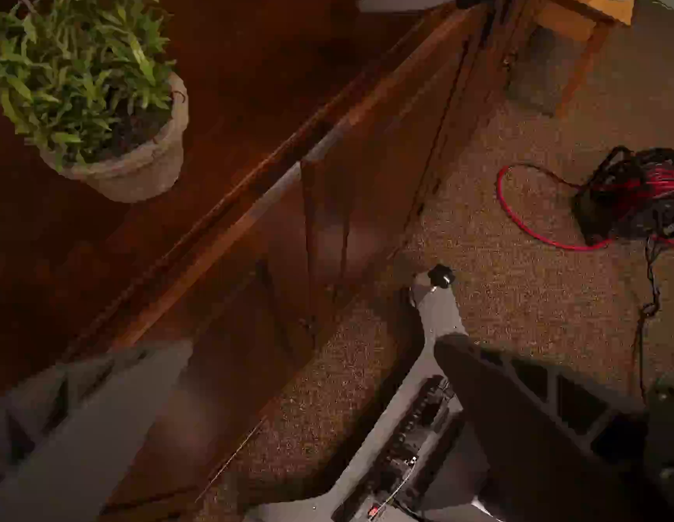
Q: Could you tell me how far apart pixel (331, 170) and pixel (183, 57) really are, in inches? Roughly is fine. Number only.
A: 7
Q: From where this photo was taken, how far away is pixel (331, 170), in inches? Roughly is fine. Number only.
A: 13
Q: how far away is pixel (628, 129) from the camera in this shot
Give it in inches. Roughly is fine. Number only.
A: 55
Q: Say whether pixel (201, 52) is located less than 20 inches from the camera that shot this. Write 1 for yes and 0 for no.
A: 1
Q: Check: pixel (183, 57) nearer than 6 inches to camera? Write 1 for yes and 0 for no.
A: 0
